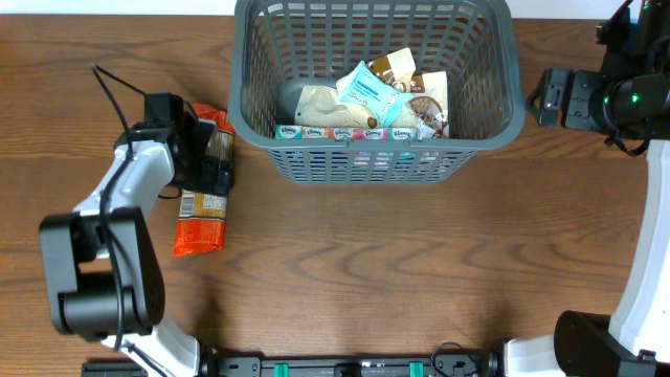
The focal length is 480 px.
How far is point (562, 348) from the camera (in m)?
0.488
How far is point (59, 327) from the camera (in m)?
0.457
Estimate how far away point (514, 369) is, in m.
0.656
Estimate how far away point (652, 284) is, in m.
0.391
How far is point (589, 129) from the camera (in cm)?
53.7
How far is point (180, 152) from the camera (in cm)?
67.1
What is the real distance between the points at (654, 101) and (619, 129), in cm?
13.5
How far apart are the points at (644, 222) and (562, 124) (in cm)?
16.7
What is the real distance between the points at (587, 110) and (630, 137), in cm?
5.9
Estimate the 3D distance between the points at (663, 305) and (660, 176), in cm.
10.4
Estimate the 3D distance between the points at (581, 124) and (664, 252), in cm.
19.9
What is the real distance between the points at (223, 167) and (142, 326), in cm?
42.0
